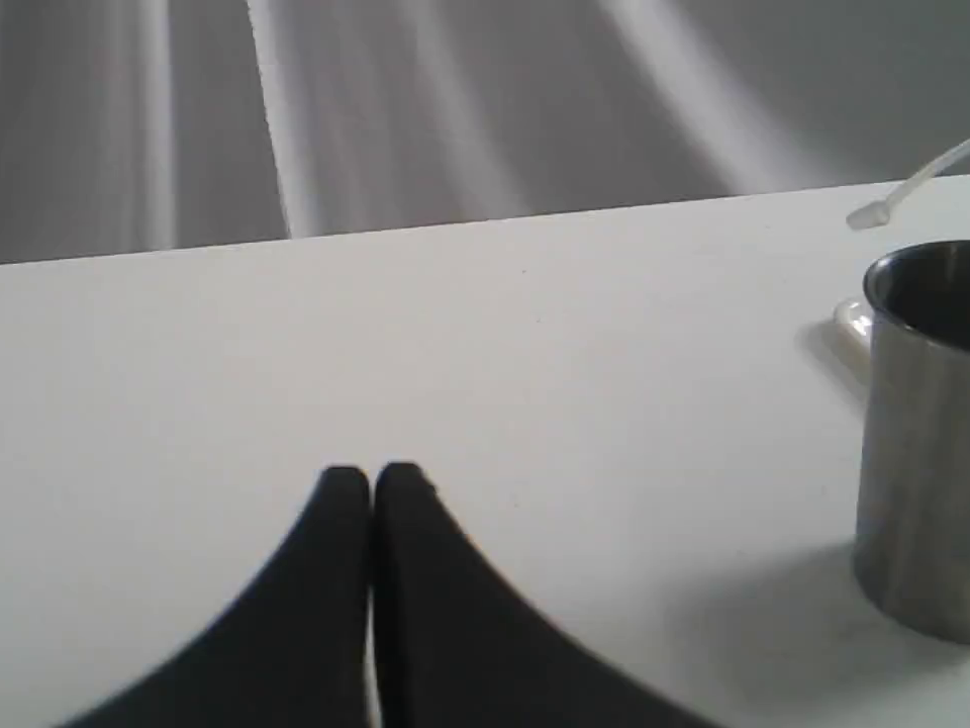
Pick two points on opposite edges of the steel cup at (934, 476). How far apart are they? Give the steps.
Real size ≈ 13.9 cm
Edges: (934, 243), (934, 637)
Size in pixels = 637 − 243 = 394 px
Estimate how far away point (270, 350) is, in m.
0.549
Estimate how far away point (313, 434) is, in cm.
46.8
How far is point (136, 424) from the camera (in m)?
0.491
